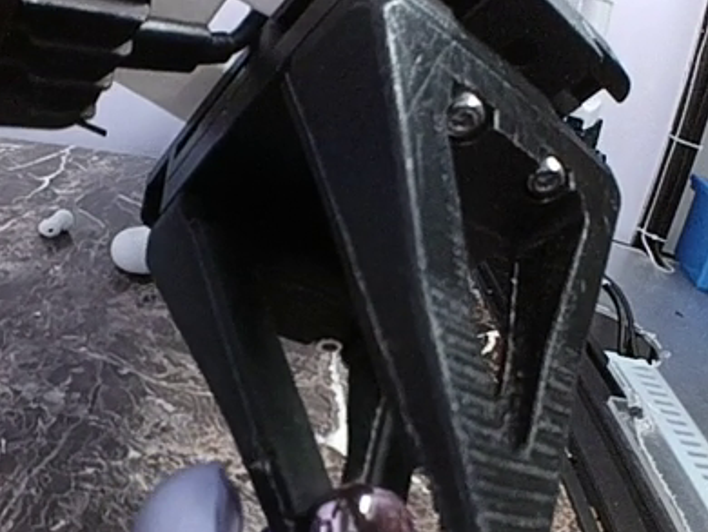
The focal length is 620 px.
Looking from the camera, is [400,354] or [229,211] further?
[229,211]

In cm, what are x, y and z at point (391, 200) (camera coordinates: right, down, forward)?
(0.5, -0.8, 7.9)

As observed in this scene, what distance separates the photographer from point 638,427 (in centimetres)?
33.8

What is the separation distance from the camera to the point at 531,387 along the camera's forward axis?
0.087 metres

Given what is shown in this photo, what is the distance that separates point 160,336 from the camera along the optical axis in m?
0.319

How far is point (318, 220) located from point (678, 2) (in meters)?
0.733

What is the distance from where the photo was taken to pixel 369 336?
0.263 feet

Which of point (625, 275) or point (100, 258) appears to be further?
point (625, 275)

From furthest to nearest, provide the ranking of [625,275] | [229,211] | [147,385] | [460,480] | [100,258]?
[625,275]
[100,258]
[147,385]
[229,211]
[460,480]

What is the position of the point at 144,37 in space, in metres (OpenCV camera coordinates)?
(-0.035, -0.040, 0.098)

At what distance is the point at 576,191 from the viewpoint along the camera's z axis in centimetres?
10.4

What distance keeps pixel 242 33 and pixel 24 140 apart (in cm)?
61.2

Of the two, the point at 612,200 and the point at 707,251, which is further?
the point at 707,251

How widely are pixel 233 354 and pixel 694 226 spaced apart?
0.767 metres

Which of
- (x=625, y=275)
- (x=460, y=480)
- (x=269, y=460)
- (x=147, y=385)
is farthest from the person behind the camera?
(x=625, y=275)

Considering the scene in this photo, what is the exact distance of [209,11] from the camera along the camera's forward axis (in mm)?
111

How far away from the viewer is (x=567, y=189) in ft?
0.342

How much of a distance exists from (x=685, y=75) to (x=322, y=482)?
30.33 inches

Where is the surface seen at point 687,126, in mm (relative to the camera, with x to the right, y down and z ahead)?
(413, -180, 690)

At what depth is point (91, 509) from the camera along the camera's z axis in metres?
0.200

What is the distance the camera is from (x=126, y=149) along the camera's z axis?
680 mm

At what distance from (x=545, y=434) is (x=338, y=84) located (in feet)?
0.187

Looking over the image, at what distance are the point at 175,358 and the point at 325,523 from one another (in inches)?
9.20
